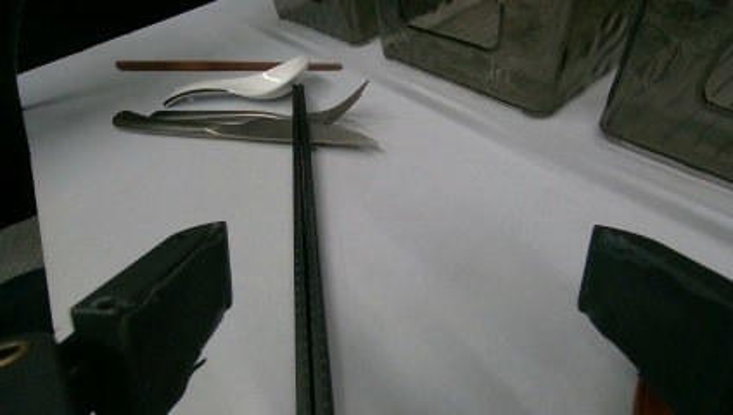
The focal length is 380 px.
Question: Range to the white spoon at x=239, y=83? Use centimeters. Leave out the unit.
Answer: 29.1

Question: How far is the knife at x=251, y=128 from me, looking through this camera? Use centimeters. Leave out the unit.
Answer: 25.5

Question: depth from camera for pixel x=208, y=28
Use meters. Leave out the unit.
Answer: 0.435

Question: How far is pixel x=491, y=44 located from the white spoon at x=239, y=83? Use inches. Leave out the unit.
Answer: 7.4

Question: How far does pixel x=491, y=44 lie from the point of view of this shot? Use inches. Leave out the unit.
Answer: 8.4

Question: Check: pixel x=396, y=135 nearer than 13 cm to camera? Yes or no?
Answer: no

